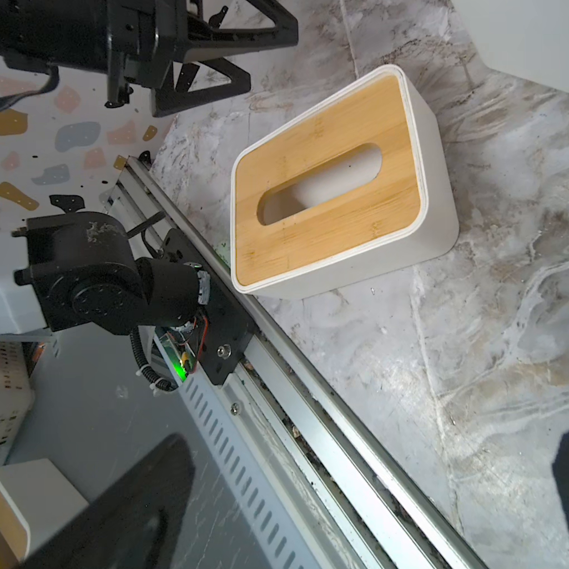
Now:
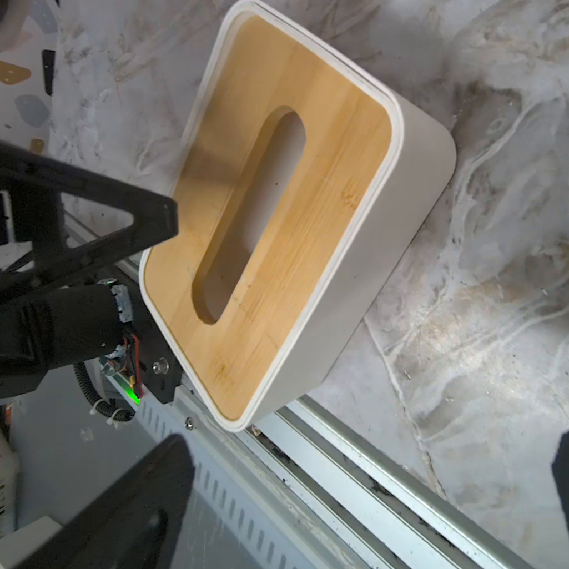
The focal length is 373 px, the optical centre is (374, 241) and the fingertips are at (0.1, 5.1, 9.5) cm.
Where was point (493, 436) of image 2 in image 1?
[517, 491]
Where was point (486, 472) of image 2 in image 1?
[504, 520]
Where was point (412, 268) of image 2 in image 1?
[477, 335]
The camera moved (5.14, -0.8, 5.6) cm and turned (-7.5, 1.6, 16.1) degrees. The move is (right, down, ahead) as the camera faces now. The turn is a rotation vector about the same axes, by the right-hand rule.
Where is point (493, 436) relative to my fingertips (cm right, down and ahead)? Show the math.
Same point in image 1: (517, 491)
Lens distortion: small
Without the rotation = (517, 491) rotated by (7.5, -1.6, -16.1) degrees = (548, 381)
Parallax in x = 548 - 493 = 55 px
Pixels from centre = 548 - 374 = 174 px
Depth = (focal length · move right - pixels from centre · move ahead) / parallax = (373 · 5.14 - 174 · 5.6) / 55 = (1917.22 - 974.4) / 55 = 942.82 / 55 = 17.1 cm
Right of the camera ≈ 5.5 cm
Down from the camera ≈ 8.4 cm
From the fingertips = (right, down, depth) - fingertips = (5.5, 8.4, 17.1) - (0.1, 5.1, 9.5) = (5.4, 3.3, 7.6) cm
Is that point where the fingertips would close? no
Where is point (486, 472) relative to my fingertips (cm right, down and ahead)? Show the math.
Same point in image 1: (504, 520)
Lens distortion: small
Without the rotation = (504, 520) rotated by (7.5, -1.6, -16.1) degrees = (543, 408)
Parallax in y = 408 - 472 = -64 px
Pixels from centre = 408 - 241 = 167 px
Depth = (focal length · move down - pixels from centre · move ahead) / parallax = (373 · (-0.8) - 167 · 5.6) / (-64) = (-298.4 - 935.2) / (-64) = -1233.6 / (-64) = 19.3 cm
Right of the camera ≈ 5.8 cm
Down from the camera ≈ 11.2 cm
From the fingertips = (right, down, depth) - fingertips = (5.8, 11.2, 19.3) - (0.1, 5.1, 9.5) = (5.7, 6.1, 9.8) cm
Is that point where the fingertips would close? no
